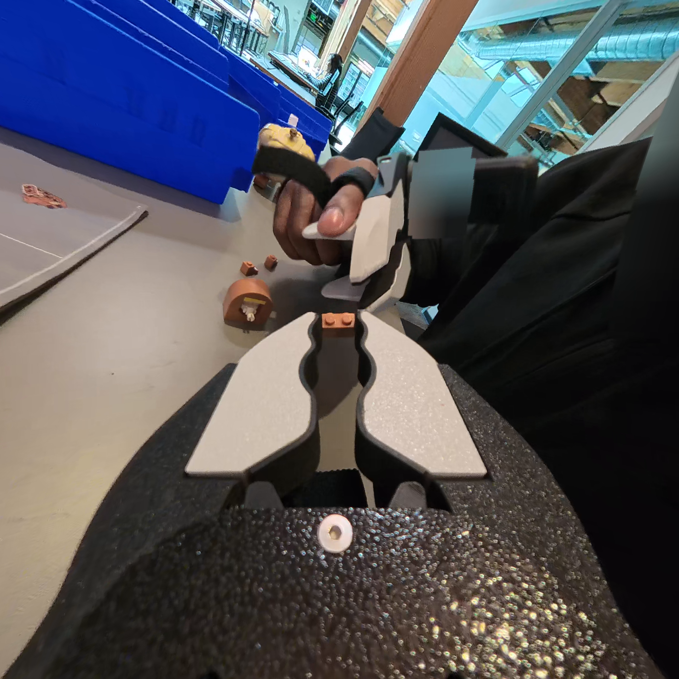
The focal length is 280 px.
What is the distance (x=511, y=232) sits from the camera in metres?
0.306

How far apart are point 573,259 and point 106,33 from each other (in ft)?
1.278

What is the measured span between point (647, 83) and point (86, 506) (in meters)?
3.416

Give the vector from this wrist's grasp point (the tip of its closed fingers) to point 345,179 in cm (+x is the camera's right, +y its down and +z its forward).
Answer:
(0.4, -9.3, 4.1)

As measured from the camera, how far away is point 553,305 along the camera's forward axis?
236 mm

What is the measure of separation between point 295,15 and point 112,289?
6.856 meters

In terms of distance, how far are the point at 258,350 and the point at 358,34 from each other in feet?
23.005

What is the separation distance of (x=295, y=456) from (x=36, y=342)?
0.158 meters

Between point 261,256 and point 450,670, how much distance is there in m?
0.307

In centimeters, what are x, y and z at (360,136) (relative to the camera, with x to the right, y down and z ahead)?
(8.3, -80.9, 113.7)

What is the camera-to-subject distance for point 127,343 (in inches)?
6.43

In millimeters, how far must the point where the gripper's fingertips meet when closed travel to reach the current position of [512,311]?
203

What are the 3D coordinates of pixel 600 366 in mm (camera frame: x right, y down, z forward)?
(178, 18, 194)

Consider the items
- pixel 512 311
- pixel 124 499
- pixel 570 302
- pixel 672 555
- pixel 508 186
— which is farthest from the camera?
pixel 512 311

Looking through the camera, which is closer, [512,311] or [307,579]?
[307,579]

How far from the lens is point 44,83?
208mm

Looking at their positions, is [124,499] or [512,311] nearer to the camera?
[124,499]

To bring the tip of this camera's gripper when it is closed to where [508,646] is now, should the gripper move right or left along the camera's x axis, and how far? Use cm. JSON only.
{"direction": "right", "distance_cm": 2.3}

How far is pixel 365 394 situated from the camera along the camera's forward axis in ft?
0.270

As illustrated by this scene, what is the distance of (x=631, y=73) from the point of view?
2.772 meters

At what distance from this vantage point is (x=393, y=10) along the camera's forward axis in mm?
4716

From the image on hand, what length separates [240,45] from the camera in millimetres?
4054

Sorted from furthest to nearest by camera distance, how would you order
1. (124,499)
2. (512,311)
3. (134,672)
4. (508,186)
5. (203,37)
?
(203,37)
(512,311)
(508,186)
(124,499)
(134,672)

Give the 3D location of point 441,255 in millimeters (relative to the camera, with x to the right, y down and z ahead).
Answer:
(138, -114, 387)

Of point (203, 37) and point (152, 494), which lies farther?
point (203, 37)

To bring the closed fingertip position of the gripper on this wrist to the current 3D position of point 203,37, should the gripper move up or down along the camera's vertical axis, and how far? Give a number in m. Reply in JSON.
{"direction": "up", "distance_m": 0.622}

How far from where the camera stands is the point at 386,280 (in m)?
0.170
